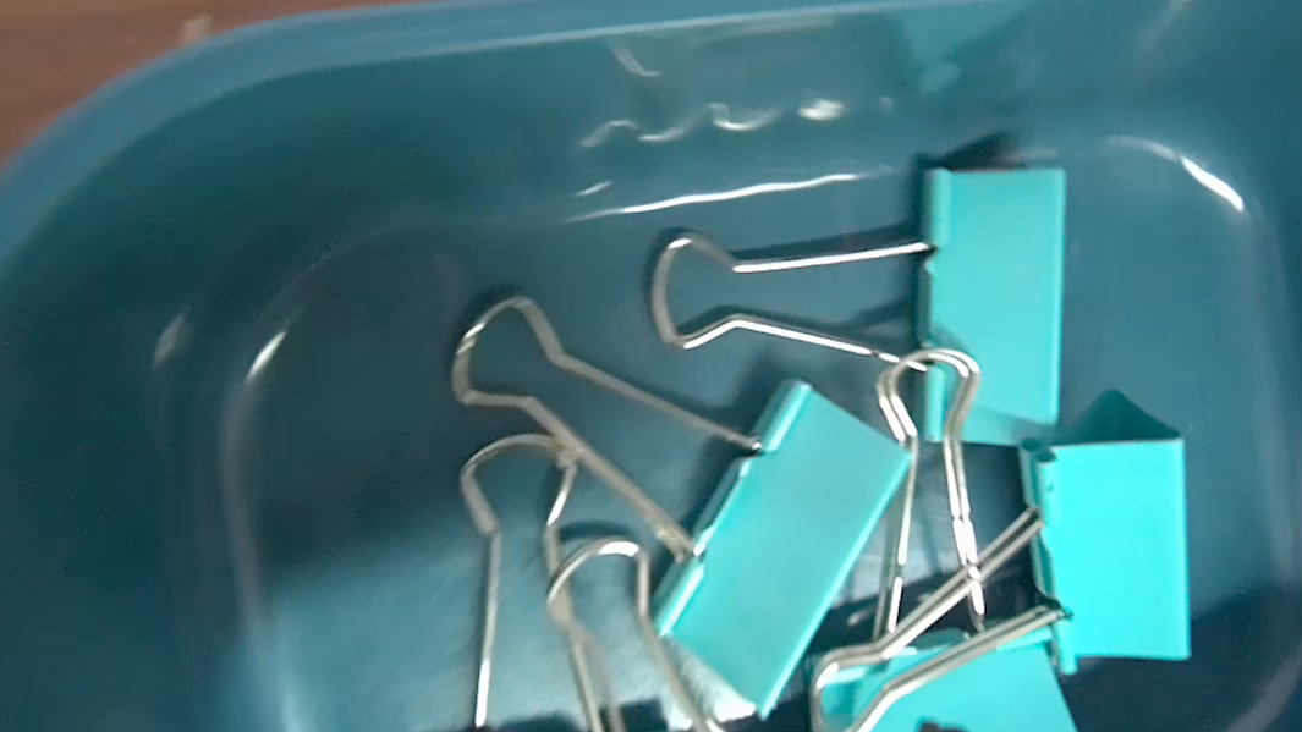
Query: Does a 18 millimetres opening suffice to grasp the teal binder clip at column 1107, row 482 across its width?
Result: no
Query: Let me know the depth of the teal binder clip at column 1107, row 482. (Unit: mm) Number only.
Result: 167
